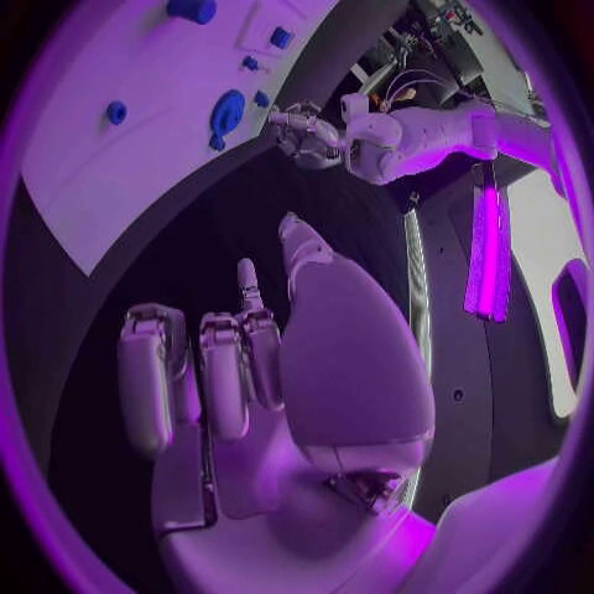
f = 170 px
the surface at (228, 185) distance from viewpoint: 37.5cm
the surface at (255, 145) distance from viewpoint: 37.9cm
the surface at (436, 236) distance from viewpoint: 163.0cm
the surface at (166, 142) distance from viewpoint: 12.9cm
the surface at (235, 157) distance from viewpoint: 34.3cm
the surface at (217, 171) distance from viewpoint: 31.6cm
